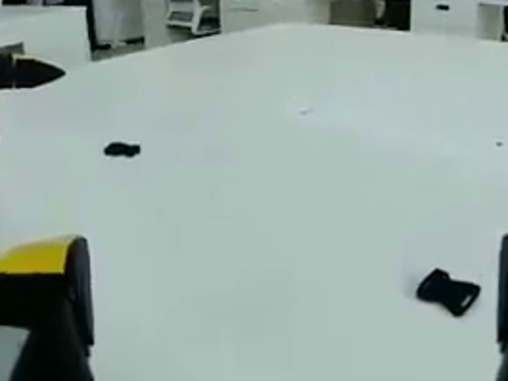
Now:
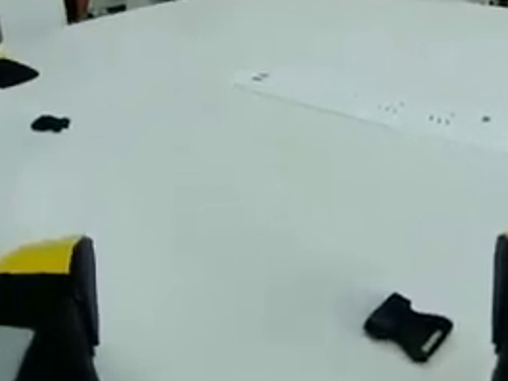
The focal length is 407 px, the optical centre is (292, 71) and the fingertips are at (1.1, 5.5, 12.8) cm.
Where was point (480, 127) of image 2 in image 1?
[493, 150]
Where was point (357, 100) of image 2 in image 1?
[382, 126]
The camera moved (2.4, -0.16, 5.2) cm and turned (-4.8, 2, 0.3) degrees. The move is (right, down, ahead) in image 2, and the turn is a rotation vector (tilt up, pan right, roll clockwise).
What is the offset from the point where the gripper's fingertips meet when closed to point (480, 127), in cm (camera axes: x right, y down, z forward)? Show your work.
Match in image 1: (493, 150)
Lens distortion: too large to triangulate
Depth ≈ 27.7 cm
Right of the camera ≈ 13.9 cm
Down from the camera ≈ 4.1 cm
Offset = (right, down, depth) - fingertips = (13.9, 4.1, 27.7) - (1.1, 5.5, 12.8) = (12.8, -1.4, 14.9) cm
If I closed now, would that point be between the fingertips? no
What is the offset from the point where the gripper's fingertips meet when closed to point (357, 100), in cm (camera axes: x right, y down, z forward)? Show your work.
Match in image 1: (382, 126)
Lens distortion: too large to triangulate
Depth ≈ 33.4 cm
Right of the camera = (x - centre x) × depth / focal length = (357 - 292) × 33.4 / 407 = 5.3 cm
Down from the camera = (y - centre y) × depth / focal length = (100 - 71) × 33.4 / 407 = 2.4 cm
Offset = (right, down, depth) - fingertips = (5.3, 2.4, 33.4) - (1.1, 5.5, 12.8) = (4.2, -3.1, 20.6) cm
If I closed now, would that point be between the fingertips? no
